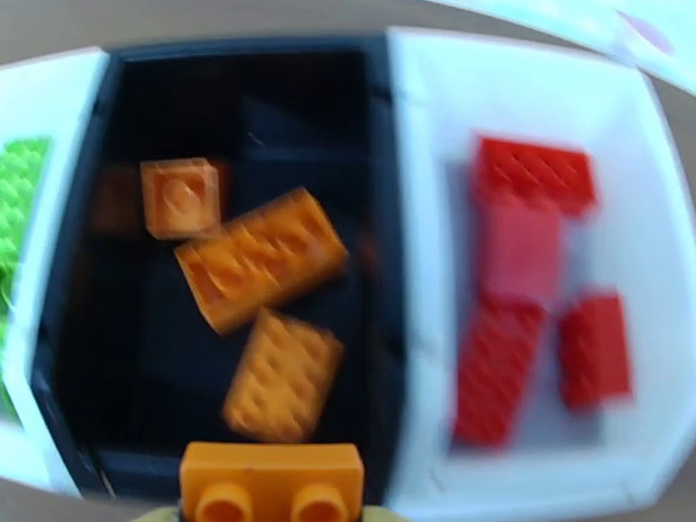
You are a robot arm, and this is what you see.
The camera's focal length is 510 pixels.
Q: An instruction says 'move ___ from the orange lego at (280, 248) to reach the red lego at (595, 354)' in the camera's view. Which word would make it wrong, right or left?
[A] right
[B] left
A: [B] left
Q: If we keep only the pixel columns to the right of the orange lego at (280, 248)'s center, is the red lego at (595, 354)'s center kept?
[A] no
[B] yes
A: [B] yes
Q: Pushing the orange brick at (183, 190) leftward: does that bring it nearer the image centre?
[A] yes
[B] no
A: [B] no
